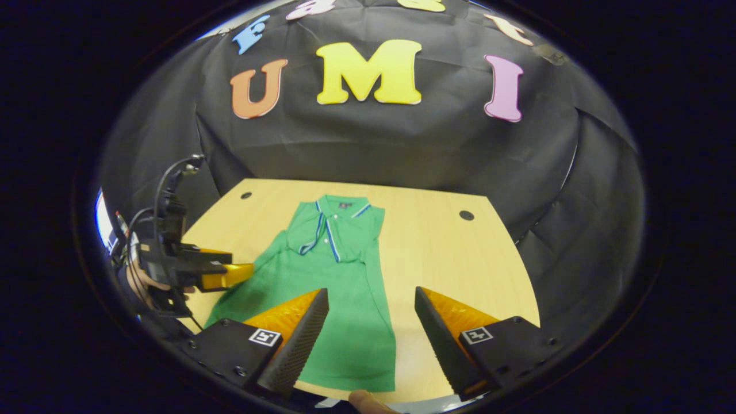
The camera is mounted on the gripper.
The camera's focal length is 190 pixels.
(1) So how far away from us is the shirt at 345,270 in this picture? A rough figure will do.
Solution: It's about 37 cm away.
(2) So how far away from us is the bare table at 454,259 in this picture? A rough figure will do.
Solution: It's about 41 cm away.
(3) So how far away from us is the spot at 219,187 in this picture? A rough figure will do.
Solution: It's about 75 cm away.
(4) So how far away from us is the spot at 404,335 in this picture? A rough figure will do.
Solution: It's about 25 cm away.
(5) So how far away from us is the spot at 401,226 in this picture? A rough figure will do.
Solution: It's about 51 cm away.
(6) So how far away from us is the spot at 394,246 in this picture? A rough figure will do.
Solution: It's about 45 cm away.
